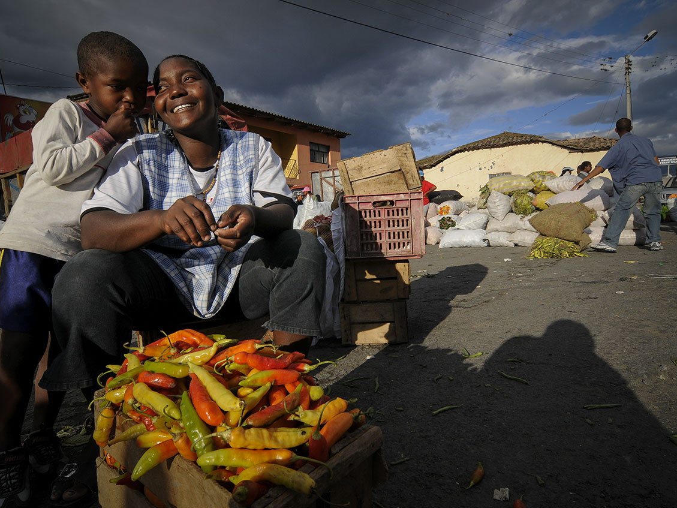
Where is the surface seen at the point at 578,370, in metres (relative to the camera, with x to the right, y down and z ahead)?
(1.59, 0.77, 2.57)

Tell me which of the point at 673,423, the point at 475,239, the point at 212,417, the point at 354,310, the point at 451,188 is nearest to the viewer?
the point at 212,417

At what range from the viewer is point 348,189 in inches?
177

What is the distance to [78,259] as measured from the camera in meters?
1.57

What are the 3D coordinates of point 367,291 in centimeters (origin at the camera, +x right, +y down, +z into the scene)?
(27, 34, 357)

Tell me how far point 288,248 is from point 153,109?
1480 mm

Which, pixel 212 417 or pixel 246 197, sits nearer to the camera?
pixel 212 417

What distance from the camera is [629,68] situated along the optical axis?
24022 mm

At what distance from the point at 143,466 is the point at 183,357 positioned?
0.40m

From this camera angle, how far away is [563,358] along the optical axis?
9.10 ft

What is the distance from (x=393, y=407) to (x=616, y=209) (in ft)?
23.0

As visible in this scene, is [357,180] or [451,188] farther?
[451,188]

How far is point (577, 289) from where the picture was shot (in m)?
4.77

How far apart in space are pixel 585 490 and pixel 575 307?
2.91 metres

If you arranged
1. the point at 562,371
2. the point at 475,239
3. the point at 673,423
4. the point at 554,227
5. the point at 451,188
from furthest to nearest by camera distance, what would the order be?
the point at 451,188, the point at 475,239, the point at 554,227, the point at 562,371, the point at 673,423

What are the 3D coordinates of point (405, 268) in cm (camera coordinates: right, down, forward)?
(60, 14, 353)

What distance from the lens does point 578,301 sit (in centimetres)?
422

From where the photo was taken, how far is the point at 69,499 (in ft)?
5.07

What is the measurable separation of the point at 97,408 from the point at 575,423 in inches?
85.3

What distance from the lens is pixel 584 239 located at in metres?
7.41

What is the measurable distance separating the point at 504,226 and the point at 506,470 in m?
8.57

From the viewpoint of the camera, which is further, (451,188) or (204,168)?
(451,188)

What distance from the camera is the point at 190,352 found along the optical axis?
4.73 ft
